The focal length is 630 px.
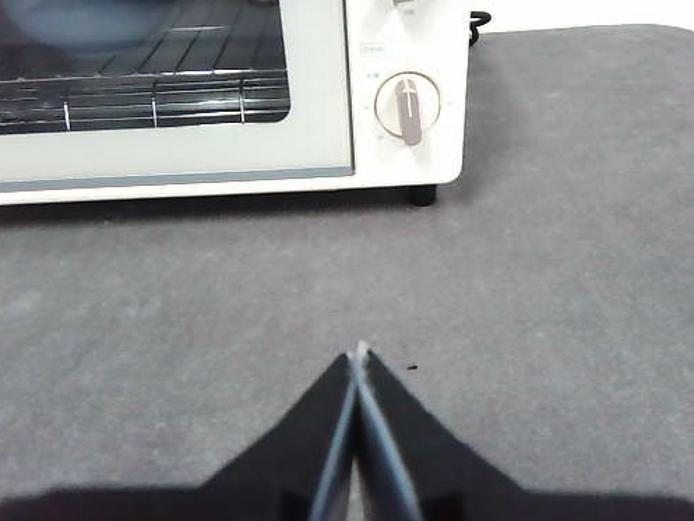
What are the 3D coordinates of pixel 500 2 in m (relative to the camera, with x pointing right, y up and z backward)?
(0.174, 0.293, -0.705)

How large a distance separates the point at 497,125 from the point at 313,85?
0.704 feet

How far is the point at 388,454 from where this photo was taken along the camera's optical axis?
0.09m

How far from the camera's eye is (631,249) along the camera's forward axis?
360 mm

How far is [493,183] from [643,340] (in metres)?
0.16

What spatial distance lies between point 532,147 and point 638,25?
1.195 ft

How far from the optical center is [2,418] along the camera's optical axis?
0.28m

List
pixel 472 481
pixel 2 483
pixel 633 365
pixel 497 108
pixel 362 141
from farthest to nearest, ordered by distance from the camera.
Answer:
pixel 497 108 → pixel 362 141 → pixel 633 365 → pixel 2 483 → pixel 472 481

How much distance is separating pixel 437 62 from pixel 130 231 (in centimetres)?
21.3

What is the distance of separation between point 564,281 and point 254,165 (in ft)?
0.62

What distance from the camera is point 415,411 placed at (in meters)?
0.10

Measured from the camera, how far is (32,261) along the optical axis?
0.37 meters

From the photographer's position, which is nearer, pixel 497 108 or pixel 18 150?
pixel 18 150

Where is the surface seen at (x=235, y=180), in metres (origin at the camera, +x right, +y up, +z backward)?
(-0.067, 0.048, -0.376)

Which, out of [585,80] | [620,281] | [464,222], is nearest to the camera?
[620,281]

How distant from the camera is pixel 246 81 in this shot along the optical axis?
347 millimetres

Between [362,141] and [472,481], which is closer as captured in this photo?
[472,481]

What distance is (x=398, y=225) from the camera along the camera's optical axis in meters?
0.39

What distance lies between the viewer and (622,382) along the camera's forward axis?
0.28 m

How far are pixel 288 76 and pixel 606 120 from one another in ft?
0.96

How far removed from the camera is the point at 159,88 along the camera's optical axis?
13.73 inches

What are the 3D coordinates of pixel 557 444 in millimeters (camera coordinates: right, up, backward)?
(85, -74, -254)

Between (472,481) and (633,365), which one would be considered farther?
(633,365)
